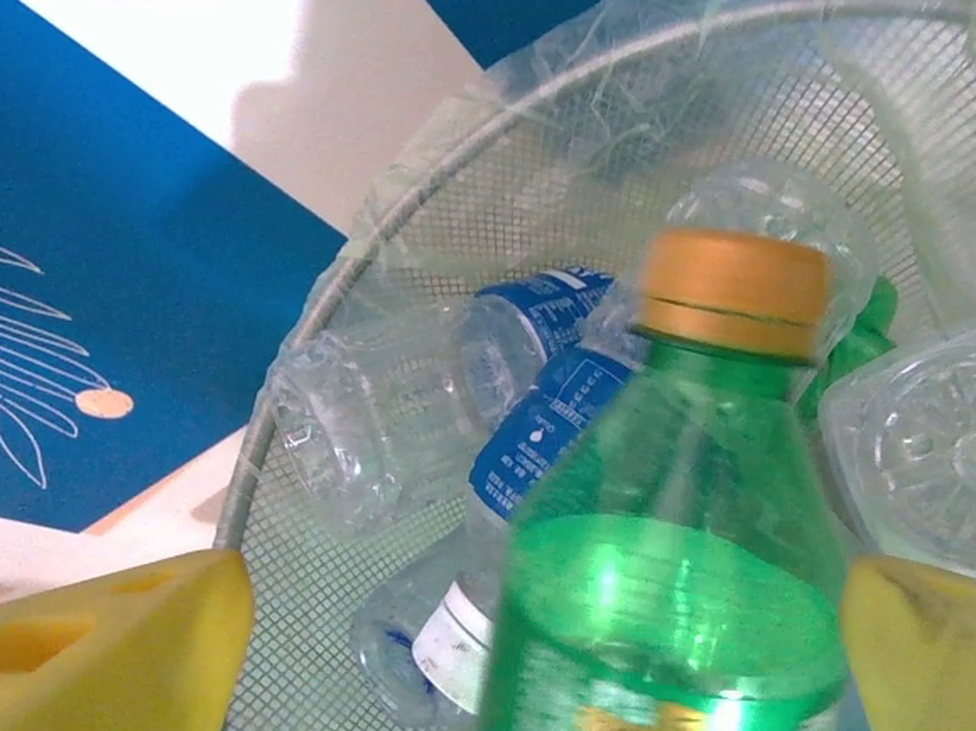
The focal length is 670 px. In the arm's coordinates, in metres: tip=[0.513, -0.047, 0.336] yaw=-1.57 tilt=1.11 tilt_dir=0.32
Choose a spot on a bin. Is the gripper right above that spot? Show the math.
Bin: at (365, 255)
Spot straight below the gripper: (617, 609)
Offset right in the image ≈ -0.096 m
Offset up in the image ≈ 0.126 m
Image right, in the arm's axes = (cos(yaw), sin(yaw)) = (cos(-1.57), sin(-1.57)) = (0.001, -1.000)
Image up, in the arm's axes = (-sin(yaw), cos(yaw)) = (1.000, 0.001)
Move = offset right × image right + offset up × image up = -0.096 × (0.001, -1.000) + 0.126 × (1.000, 0.001) = (0.126, 0.096) m
Target = tip + move = (0.513, -0.047) + (0.126, 0.096) = (0.639, 0.049) m
Distance to move = √(0.126² + 0.096²) = 0.158 m
Lined up (within 0.02 m)? 0.158 ≥ 0.02, so no
